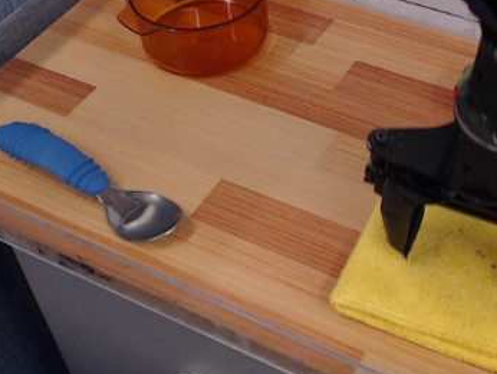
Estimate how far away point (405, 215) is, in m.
0.382
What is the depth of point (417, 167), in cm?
36.1
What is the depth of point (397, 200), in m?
0.375
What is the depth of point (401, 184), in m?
0.373
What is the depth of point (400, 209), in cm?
38.0
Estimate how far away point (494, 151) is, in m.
0.315
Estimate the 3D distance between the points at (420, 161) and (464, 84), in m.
0.047
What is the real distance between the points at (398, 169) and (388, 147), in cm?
1.3
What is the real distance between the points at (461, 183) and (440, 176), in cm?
1.0
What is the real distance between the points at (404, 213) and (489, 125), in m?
0.078
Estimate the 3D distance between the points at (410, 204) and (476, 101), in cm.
6.9
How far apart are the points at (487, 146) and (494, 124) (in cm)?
0.8
